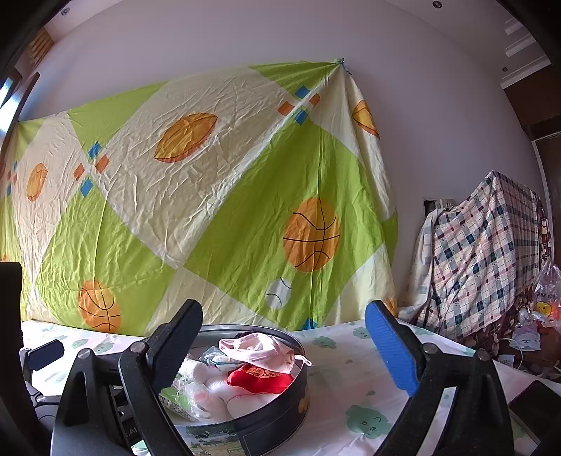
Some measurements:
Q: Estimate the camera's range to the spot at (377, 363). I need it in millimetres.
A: ~286mm
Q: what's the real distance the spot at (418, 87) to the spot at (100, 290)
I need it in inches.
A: ~49.3in
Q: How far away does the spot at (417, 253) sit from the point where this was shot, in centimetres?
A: ~50.4cm
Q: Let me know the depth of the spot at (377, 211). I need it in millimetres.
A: ~478mm
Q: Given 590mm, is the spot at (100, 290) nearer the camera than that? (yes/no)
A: Yes
